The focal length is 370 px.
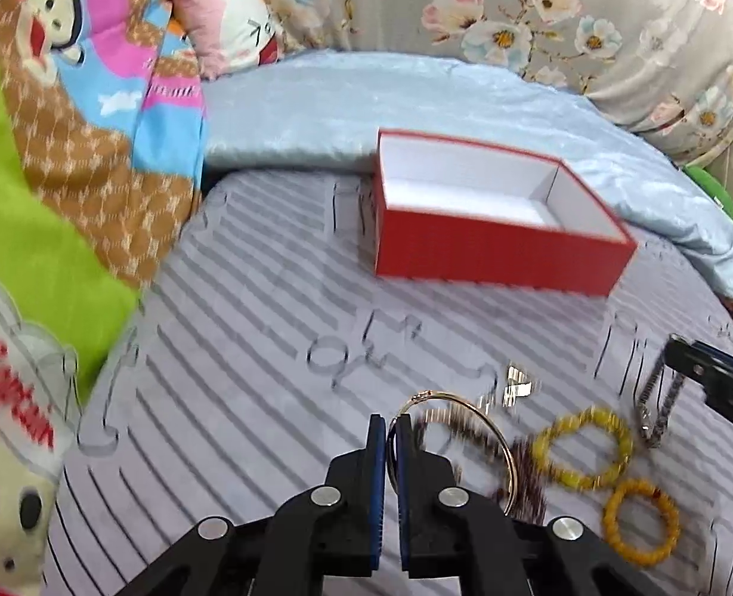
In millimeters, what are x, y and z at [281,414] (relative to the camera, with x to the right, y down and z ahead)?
(-49, 65, 197)

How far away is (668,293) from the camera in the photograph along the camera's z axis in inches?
12.70

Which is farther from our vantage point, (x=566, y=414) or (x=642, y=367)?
(x=642, y=367)

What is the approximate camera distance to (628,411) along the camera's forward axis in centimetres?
21.1

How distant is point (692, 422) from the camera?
201 mm

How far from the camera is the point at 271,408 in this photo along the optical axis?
19.9cm

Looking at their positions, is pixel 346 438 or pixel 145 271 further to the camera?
pixel 145 271

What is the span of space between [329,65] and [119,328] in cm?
88.0

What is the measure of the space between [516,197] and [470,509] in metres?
0.435

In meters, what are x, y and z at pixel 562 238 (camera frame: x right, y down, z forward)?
(0.152, -0.050, 0.256)

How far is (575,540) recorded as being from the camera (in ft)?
0.176

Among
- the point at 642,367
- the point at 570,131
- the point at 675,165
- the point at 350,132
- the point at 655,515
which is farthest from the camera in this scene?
the point at 675,165

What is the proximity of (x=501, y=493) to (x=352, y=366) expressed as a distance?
118mm

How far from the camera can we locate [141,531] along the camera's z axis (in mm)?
135

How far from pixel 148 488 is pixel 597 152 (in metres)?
0.835

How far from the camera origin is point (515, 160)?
394mm

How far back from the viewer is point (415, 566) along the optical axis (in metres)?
0.060
